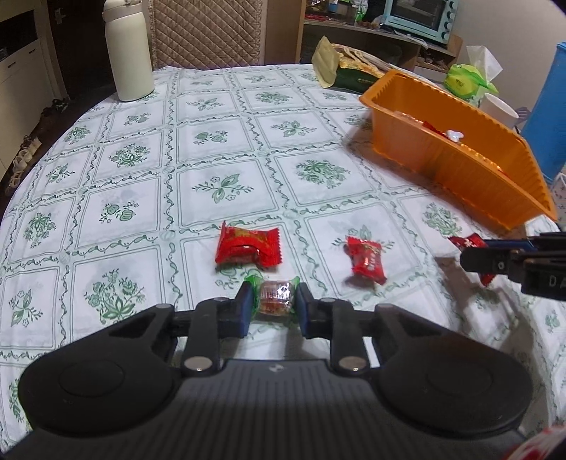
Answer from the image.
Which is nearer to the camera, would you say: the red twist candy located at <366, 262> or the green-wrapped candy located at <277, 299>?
The green-wrapped candy.
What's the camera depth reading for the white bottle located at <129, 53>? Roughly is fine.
Roughly 0.30 m.
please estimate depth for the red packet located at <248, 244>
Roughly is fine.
Roughly 0.18 m.
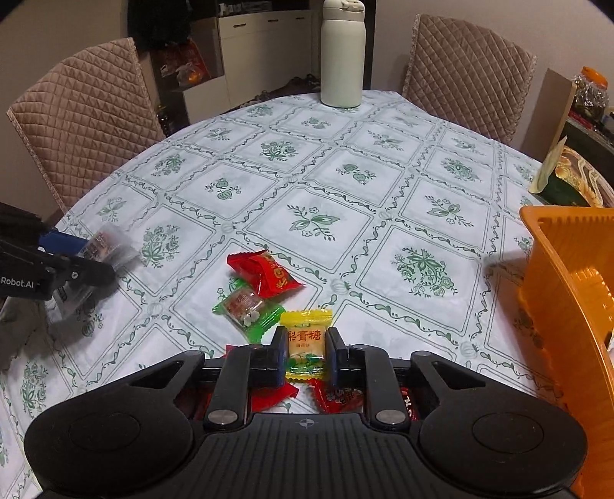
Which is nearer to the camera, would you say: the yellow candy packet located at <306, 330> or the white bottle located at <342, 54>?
The yellow candy packet.
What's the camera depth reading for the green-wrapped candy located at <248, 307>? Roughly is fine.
Roughly 0.17 m.
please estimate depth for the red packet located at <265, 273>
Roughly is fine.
Roughly 0.18 m.
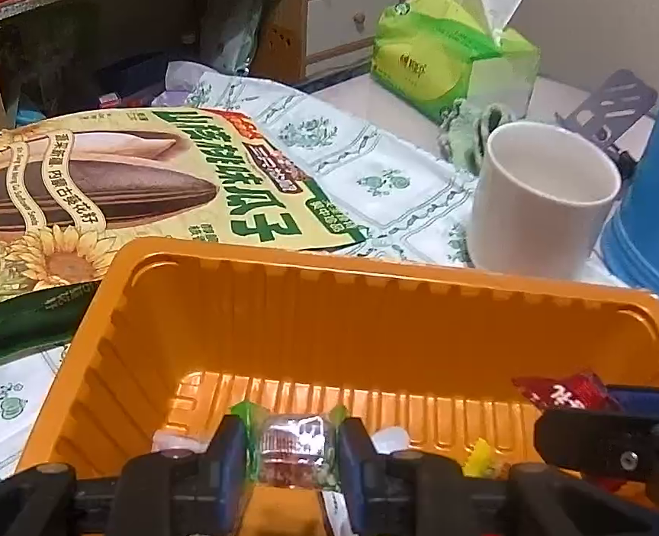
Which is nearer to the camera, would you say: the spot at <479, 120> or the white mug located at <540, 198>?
The white mug located at <540, 198>.
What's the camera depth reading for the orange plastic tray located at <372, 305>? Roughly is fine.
Roughly 0.26 m.
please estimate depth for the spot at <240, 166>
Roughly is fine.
Roughly 0.40 m.
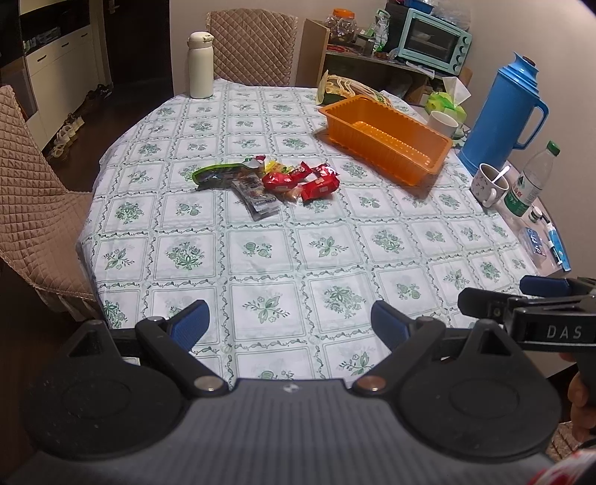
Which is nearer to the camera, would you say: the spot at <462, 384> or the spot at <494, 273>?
The spot at <462, 384>.
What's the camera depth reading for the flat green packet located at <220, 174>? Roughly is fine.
Roughly 0.43 m.
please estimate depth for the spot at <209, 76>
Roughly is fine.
Roughly 0.64 m.
